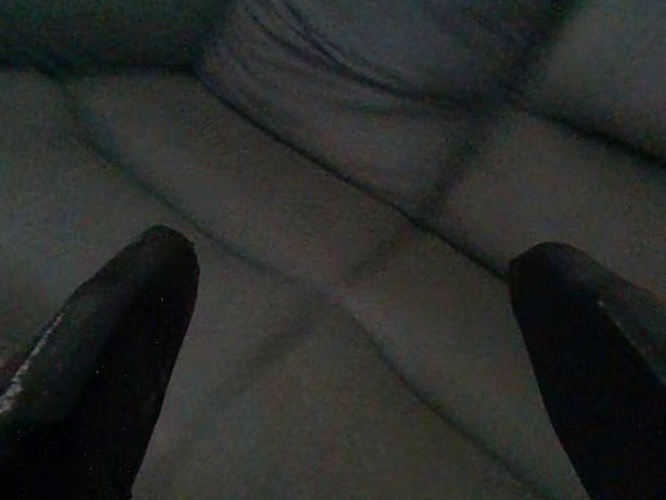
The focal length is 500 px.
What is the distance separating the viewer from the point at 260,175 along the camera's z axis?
681 mm

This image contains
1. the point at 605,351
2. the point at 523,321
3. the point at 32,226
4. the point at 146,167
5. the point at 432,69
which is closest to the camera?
the point at 605,351

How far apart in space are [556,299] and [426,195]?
68.3 cm

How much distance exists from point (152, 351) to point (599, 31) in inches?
29.65

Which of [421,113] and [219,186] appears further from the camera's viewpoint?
[421,113]

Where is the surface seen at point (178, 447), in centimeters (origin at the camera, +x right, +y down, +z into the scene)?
(-12.3, 15.6, 39.3)

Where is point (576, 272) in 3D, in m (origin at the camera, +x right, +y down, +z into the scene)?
(0.040, 0.004, 0.084)

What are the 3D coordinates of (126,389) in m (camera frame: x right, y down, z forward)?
(-0.029, 0.019, 0.068)

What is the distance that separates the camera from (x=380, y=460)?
1.362ft

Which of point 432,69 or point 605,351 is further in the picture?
point 432,69

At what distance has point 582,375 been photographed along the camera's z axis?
0.078 metres

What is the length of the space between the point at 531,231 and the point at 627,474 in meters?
0.681

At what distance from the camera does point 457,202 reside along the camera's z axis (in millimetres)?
746

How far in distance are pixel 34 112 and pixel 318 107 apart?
0.388 metres

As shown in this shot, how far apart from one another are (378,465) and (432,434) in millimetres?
76

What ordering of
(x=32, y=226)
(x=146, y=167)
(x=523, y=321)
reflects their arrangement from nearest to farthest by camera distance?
(x=523, y=321), (x=32, y=226), (x=146, y=167)

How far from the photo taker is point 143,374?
74mm

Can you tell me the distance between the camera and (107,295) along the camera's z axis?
0.070 m

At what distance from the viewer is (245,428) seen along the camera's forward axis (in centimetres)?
39.8

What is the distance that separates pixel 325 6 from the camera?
2.426 ft

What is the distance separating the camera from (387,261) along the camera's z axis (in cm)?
65.1

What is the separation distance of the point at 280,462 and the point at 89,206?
1.041ft

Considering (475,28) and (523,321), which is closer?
(523,321)
